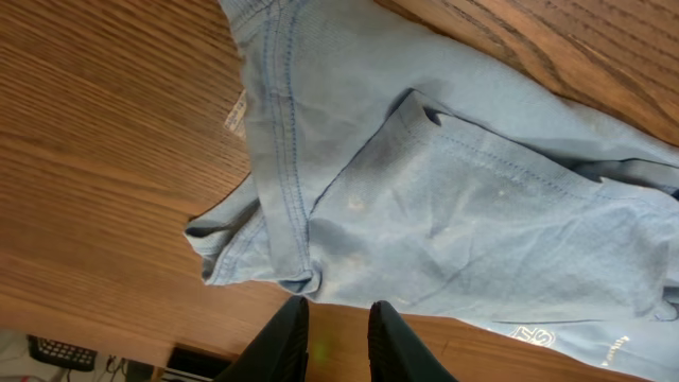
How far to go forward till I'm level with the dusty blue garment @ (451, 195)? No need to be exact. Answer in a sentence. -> The forward offset of the dusty blue garment from the gripper's fingertips along the gripper's pointing direction is 84 mm.
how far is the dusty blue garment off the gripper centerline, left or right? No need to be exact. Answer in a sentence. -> Lining my fingers up with the dusty blue garment takes a sideways move of 56 mm to the right.
